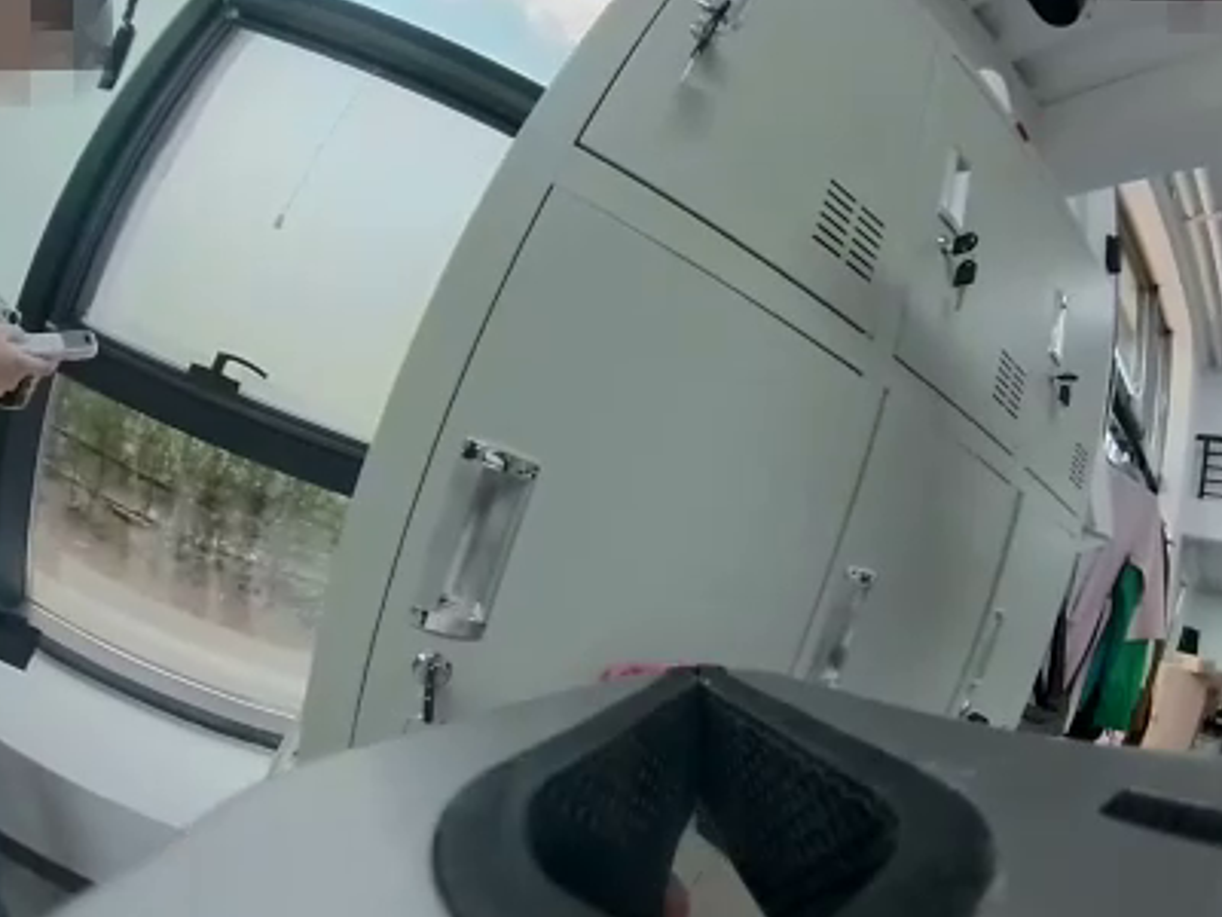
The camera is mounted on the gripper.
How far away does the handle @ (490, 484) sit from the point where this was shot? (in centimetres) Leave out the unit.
22.9

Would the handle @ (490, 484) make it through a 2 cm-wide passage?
no

